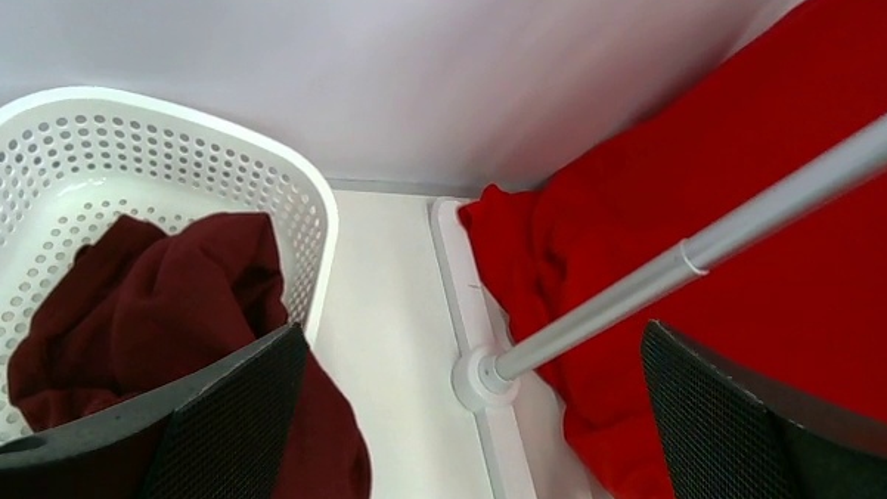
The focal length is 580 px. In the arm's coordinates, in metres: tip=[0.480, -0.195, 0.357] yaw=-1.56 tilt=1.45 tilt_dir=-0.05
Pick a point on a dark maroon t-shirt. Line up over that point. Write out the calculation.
Dark maroon t-shirt: at (163, 322)
Spot straight below the gripper: (316, 494)
Error right in the image ≈ -0.102 m
Error up in the image ≈ 0.084 m
Image right, in the arm's axes = (cos(yaw), sin(yaw)) = (cos(-1.56), sin(-1.56)) = (0.011, -1.000)
Image up, in the arm's axes = (-sin(yaw), cos(yaw)) = (1.000, 0.011)
Move = error right * image right + error up * image up = -0.102 * (0.011, -1.000) + 0.084 * (1.000, 0.011) = (0.083, 0.103) m
Target = tip + move = (0.480, -0.195) + (0.083, 0.103) = (0.563, -0.092) m
Length of the move = sqrt(0.083^2 + 0.103^2) = 0.132 m
Lined up to begin with (within 0.02 m)? 0.132 >= 0.02, so no
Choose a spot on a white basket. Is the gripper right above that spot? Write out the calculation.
White basket: at (177, 152)
Spot straight below the gripper: (316, 494)
Error right in the image ≈ -0.137 m
Error up in the image ≈ 0.256 m
Image right, in the arm's axes = (cos(yaw), sin(yaw)) = (cos(-1.56), sin(-1.56)) = (0.011, -1.000)
Image up, in the arm's axes = (-sin(yaw), cos(yaw)) = (1.000, 0.011)
Move = error right * image right + error up * image up = -0.137 * (0.011, -1.000) + 0.256 * (1.000, 0.011) = (0.254, 0.140) m
Target = tip + move = (0.480, -0.195) + (0.254, 0.140) = (0.734, -0.055) m
Length of the move = sqrt(0.254^2 + 0.140^2) = 0.290 m
Lined up (within 0.02 m)? 0.290 >= 0.02, so no
